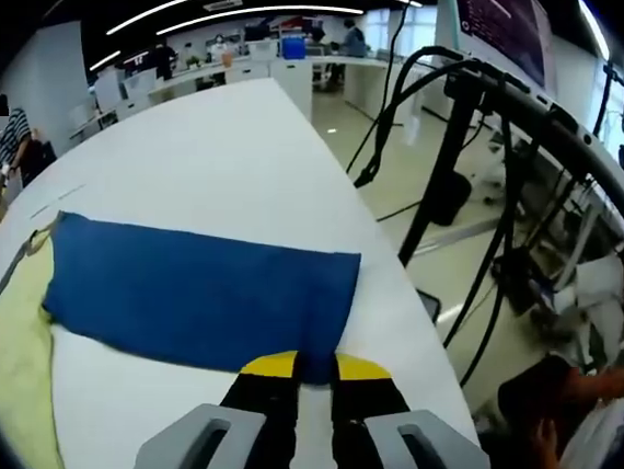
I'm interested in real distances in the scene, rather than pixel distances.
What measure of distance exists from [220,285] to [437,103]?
12.392ft

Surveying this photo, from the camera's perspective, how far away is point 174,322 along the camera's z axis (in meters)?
0.119

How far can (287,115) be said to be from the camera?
40.0 cm

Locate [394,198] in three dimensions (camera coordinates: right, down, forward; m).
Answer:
(0.567, -0.247, 1.518)

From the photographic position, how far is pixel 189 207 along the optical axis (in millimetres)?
215

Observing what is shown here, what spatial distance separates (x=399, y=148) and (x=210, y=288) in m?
2.269

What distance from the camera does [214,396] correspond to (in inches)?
3.66

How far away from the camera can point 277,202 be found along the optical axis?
21.7 centimetres

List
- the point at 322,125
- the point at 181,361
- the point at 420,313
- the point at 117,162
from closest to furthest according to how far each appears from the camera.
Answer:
the point at 181,361, the point at 420,313, the point at 117,162, the point at 322,125

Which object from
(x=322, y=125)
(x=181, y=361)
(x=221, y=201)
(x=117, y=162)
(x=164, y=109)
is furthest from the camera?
(x=322, y=125)

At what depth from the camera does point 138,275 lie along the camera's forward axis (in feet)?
0.461

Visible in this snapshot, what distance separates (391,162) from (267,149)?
177.3 centimetres

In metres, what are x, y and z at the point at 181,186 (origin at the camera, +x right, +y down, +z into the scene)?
(-0.156, -0.058, 0.243)

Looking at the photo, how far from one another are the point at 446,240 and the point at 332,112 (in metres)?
2.201

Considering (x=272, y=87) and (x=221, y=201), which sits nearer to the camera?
(x=221, y=201)

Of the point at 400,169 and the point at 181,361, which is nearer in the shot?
the point at 181,361

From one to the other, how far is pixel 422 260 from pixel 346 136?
1.537 m

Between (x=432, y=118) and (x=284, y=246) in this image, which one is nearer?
(x=284, y=246)

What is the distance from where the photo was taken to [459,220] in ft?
4.237

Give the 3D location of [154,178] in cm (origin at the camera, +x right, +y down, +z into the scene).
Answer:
(-21.8, -8.1, 26.4)

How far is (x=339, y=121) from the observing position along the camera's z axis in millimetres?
2426

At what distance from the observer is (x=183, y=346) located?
110 mm

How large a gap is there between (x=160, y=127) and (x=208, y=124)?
0.170m
